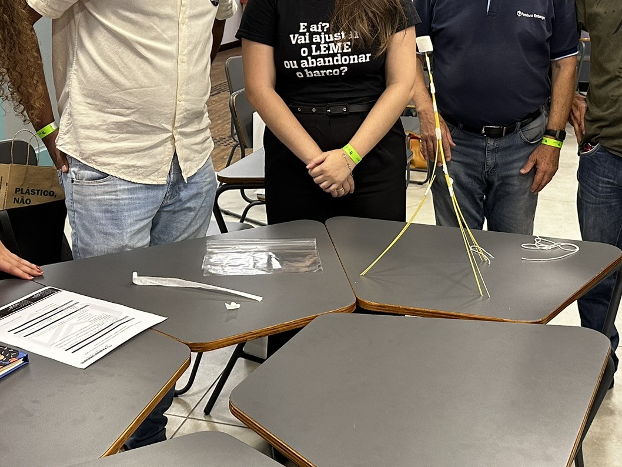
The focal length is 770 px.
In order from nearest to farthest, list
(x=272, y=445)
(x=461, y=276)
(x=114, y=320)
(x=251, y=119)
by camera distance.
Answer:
(x=272, y=445) < (x=114, y=320) < (x=461, y=276) < (x=251, y=119)

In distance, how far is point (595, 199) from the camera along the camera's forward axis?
234cm

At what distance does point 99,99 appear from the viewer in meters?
1.86

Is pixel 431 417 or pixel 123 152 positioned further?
pixel 123 152

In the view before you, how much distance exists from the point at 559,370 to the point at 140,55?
1182 mm

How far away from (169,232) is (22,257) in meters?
0.39

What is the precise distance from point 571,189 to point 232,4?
141 inches

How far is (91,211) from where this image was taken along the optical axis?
6.27ft

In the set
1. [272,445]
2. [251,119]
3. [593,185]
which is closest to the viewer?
[272,445]

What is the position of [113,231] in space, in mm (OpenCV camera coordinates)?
(-489, -8, 1927)

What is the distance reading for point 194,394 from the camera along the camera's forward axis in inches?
106

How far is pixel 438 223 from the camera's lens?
2657 mm

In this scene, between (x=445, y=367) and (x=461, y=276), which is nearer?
(x=445, y=367)

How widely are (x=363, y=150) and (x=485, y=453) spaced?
1.03 m

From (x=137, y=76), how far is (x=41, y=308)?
2.03 feet

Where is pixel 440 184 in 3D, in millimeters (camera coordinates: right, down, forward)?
(435, -165, 2569)

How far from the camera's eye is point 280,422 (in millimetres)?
1232

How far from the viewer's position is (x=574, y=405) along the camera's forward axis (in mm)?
1264

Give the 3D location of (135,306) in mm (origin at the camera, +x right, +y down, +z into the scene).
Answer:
(-350, 142, 1570)

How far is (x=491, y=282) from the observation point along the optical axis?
67.7 inches

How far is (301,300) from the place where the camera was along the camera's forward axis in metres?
1.62

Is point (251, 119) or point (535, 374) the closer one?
point (535, 374)

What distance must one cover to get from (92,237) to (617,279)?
4.30 feet
